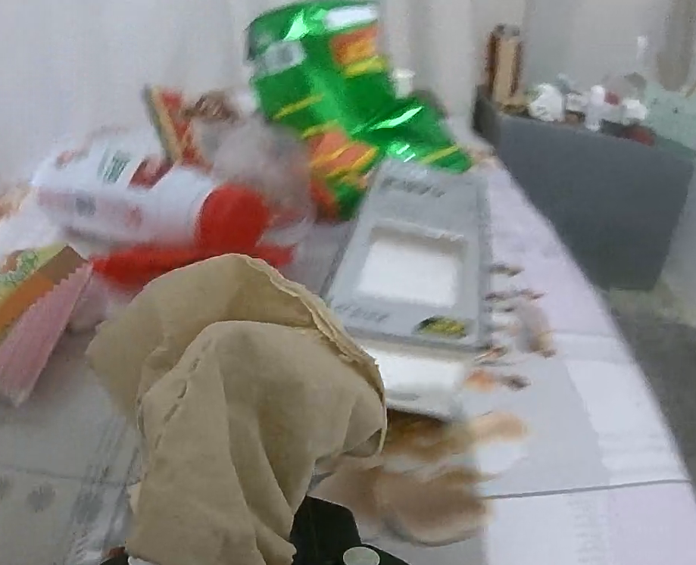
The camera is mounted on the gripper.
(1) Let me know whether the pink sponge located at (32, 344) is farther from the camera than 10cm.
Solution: yes
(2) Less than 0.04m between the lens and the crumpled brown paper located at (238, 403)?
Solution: no
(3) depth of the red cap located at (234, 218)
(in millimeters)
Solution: Looks like 242mm.
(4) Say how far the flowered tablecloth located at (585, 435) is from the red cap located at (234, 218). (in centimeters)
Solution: About 20.4cm, straight-line.
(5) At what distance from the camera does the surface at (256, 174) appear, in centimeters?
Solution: 28.0cm from the camera.
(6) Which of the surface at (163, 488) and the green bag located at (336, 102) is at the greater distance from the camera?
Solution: the green bag located at (336, 102)
